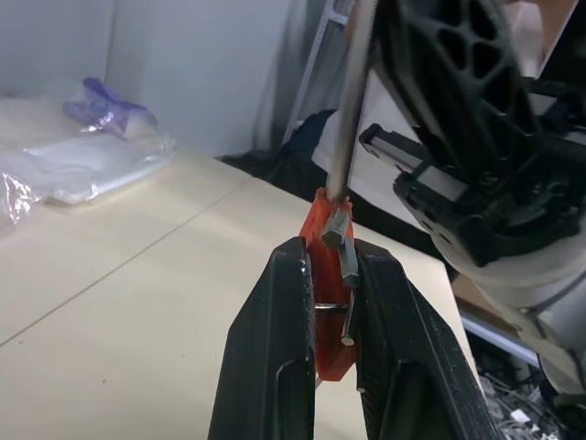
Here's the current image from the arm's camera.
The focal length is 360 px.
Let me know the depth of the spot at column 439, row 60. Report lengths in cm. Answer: 7.3 centimetres
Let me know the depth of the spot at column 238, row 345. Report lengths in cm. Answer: 6.4 centimetres
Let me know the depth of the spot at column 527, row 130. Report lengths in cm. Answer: 9.1 centimetres
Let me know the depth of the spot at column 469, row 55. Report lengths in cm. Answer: 7.4 centimetres
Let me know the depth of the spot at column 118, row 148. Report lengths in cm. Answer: 53.9 centimetres
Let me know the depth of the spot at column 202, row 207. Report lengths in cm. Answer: 52.3 centimetres
